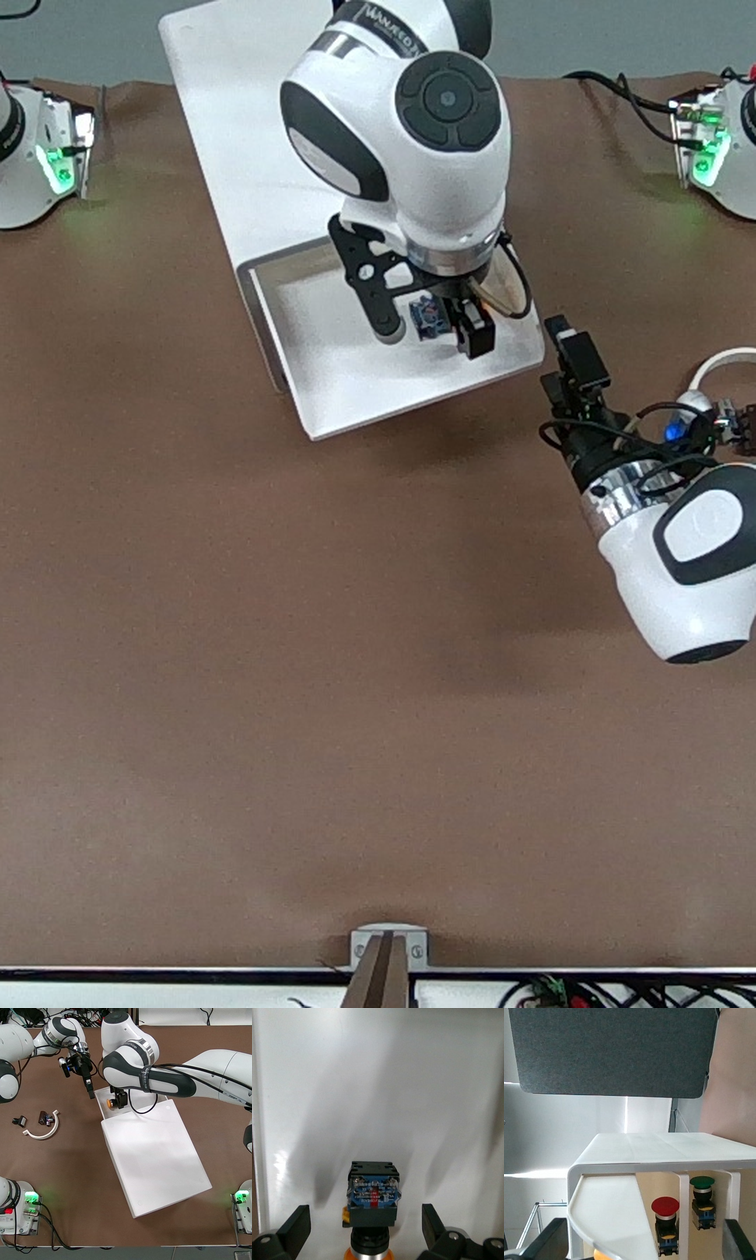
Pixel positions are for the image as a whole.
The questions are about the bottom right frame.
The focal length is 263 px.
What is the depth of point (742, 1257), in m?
0.115
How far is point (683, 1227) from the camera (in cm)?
33.2
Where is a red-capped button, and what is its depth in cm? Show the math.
Position in the image: (665, 1215)
Edges: (665, 1196), (665, 1216)
Size in pixels = 1216 − 1196 = 20 px
Real size ≈ 2.7 cm
Distance = focal length × real size ÷ size in pixels = 263 × 2.7 ÷ 20 = 35.5 cm
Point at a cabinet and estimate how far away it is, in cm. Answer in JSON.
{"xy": [685, 1154], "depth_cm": 35.3}
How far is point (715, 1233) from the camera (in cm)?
40.6
